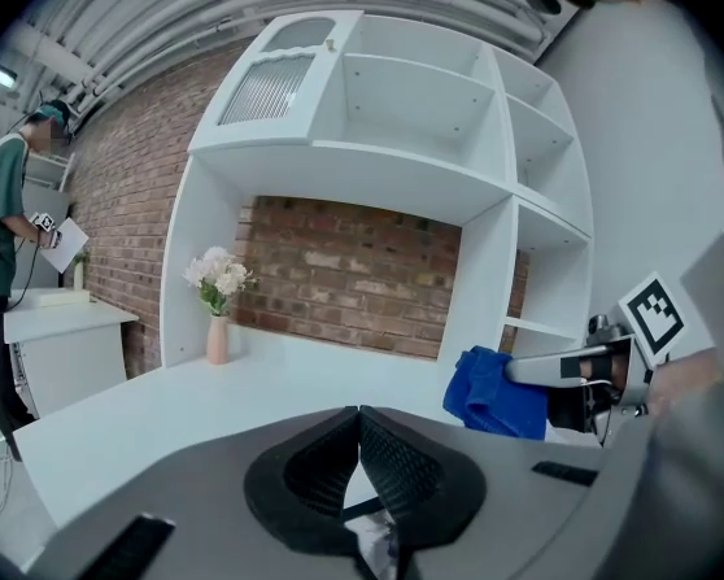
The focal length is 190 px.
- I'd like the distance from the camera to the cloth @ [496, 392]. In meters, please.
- The cloth @ [496, 392] lies at roughly 0.158 m from the camera.
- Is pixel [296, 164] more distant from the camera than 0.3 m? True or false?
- True.
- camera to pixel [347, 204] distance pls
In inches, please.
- The estimated depth of pixel [347, 204] from the camera is 24.8 in.
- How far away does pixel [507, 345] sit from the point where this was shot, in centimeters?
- Pixel [507, 345] sits 61.1 cm from the camera.
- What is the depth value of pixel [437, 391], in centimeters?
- The distance from the camera to pixel [437, 391] is 50.1 cm.
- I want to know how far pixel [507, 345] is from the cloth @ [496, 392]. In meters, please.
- The straight-line distance between pixel [507, 345] and the cloth @ [496, 392] is 0.615 m.
